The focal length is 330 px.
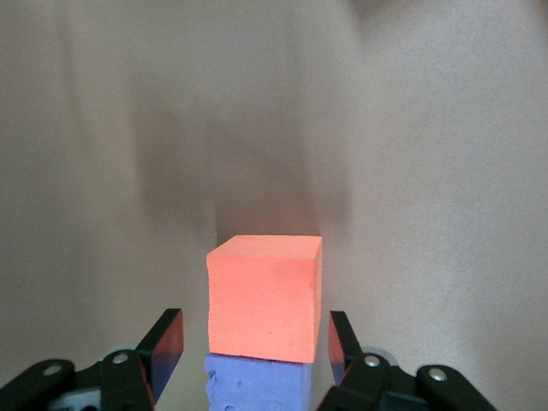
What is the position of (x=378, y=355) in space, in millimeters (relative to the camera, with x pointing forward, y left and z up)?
(113, -35, -50)

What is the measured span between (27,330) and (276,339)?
267 millimetres

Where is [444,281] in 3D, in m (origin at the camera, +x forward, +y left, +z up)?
(0.213, -0.109, -0.047)

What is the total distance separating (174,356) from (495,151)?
0.686 feet

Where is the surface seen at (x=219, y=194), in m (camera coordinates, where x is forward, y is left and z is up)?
(0.243, 0.042, 0.011)

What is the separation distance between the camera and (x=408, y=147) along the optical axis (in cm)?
20.9

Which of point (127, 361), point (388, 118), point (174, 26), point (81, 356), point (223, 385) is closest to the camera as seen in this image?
point (127, 361)

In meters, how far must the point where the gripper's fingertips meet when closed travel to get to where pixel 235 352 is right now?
0.024

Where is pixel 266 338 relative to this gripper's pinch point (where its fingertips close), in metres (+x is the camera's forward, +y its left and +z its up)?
(0.010, -0.005, -0.006)

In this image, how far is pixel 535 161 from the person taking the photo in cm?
19.3

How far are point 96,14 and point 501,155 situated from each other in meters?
0.298

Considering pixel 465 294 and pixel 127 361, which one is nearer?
pixel 127 361

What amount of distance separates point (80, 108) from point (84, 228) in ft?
0.318

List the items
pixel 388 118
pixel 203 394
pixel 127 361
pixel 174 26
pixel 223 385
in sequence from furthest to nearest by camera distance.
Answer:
pixel 203 394 → pixel 174 26 → pixel 388 118 → pixel 223 385 → pixel 127 361

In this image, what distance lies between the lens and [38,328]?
29.9cm

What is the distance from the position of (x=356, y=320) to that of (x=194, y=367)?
0.447 feet

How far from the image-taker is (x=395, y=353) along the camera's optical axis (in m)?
0.227

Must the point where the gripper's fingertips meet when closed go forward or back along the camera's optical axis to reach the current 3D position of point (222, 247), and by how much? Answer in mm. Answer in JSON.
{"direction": "forward", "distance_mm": 34}

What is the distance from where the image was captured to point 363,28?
8.14 inches

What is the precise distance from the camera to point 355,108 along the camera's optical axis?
8.40 inches

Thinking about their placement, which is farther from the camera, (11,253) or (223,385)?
(11,253)

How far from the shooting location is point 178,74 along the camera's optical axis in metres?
0.239

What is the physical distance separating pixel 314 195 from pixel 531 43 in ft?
0.495

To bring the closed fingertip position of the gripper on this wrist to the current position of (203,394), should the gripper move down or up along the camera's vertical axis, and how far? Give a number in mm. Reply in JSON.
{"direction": "down", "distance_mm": 88}

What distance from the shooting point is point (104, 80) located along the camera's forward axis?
0.253 m

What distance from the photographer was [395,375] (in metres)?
0.110

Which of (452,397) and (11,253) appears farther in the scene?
(11,253)
